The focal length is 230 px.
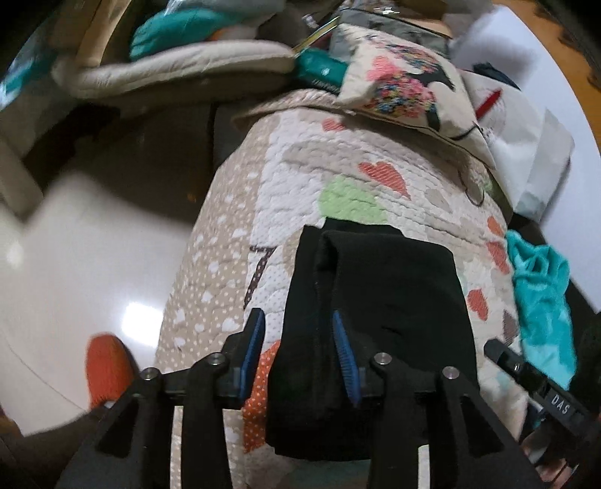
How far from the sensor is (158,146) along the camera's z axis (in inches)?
27.32

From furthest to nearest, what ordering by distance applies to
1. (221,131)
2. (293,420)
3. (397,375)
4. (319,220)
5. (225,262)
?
1. (221,131)
2. (319,220)
3. (225,262)
4. (293,420)
5. (397,375)

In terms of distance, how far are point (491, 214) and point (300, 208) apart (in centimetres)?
53.3

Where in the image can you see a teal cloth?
(540,293)

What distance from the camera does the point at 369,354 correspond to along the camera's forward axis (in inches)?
3.05

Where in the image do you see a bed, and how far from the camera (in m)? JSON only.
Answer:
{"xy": [338, 161], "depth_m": 0.315}

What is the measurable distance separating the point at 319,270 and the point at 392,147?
33.6 cm

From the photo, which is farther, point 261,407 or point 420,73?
point 420,73

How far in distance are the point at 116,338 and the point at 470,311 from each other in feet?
2.157

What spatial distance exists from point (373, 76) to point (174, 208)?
0.596 m

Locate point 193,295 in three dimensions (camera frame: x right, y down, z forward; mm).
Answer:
(-101, 40, 200)

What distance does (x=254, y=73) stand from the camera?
32.4cm

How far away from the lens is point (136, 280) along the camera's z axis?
0.465 m

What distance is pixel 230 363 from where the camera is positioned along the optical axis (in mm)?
73

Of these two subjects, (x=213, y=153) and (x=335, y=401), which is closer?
(x=335, y=401)

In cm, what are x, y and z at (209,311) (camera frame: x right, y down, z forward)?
(-7.9, 5.0, 18.5)

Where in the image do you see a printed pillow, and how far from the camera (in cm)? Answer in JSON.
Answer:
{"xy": [405, 74], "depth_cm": 29.9}

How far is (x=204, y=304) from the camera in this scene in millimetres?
190

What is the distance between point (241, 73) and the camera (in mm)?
313

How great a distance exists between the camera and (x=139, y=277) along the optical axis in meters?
0.470
